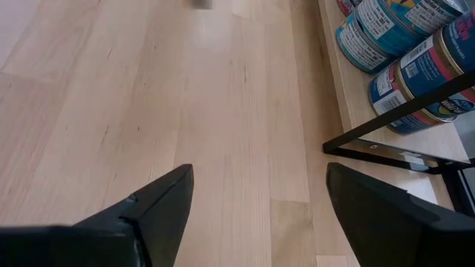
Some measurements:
the tin at 367,56 lateral side relative to the gripper: Right
jaw tips to the tin at 367,56 forward along the tool axis: 0.197 m
Own-frame vertical fingertip shift toward the tin at 367,56: Up
